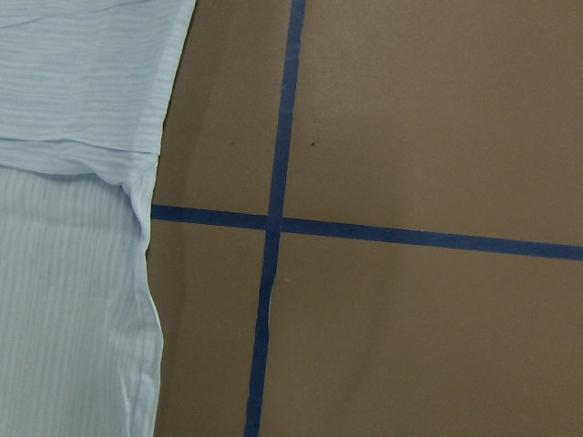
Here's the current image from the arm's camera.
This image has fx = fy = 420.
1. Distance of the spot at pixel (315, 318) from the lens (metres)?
0.280
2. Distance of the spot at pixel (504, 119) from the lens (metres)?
0.296
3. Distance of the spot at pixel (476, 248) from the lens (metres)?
0.289
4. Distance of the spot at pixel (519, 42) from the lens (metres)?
0.301
